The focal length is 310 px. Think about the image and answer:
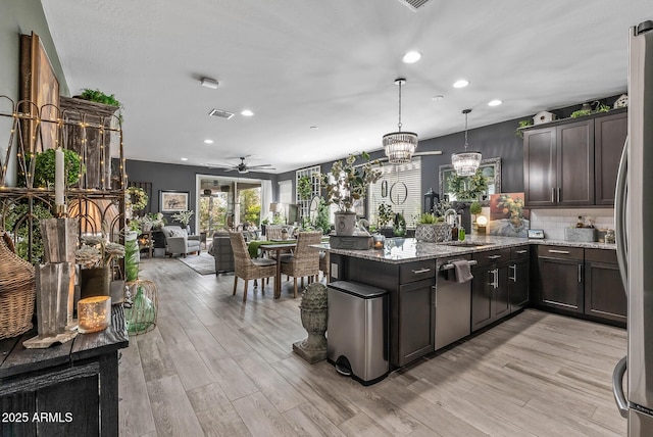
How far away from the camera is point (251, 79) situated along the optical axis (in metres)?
3.45

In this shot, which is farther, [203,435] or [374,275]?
[374,275]

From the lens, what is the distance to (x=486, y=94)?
3.85 metres

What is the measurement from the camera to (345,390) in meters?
2.23

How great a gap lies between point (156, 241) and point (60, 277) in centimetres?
870

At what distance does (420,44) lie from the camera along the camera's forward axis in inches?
106

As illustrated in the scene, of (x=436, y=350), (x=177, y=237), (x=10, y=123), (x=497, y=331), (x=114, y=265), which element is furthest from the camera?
(x=177, y=237)

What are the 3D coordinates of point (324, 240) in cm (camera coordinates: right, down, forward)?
(-3, 39, 548)

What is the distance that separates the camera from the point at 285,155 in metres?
8.02

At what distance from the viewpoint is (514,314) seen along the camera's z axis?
384 centimetres

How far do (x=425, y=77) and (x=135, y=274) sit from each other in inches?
147

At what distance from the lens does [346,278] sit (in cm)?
294

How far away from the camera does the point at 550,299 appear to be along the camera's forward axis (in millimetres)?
3908

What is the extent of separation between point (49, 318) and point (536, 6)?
3.28m

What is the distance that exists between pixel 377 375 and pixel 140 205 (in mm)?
4767

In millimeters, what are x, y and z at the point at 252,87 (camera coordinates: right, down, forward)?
(-886, -1571, 3678)

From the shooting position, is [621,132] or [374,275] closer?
[374,275]

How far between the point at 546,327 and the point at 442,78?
9.96 ft

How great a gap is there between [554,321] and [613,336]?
547 mm

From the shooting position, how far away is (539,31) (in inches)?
98.6

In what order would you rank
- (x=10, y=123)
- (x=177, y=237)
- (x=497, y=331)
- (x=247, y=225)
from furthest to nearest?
1. (x=247, y=225)
2. (x=177, y=237)
3. (x=497, y=331)
4. (x=10, y=123)

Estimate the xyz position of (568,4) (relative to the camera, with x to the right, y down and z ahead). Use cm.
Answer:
(173, -153, 220)

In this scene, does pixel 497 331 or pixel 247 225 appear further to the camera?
pixel 247 225
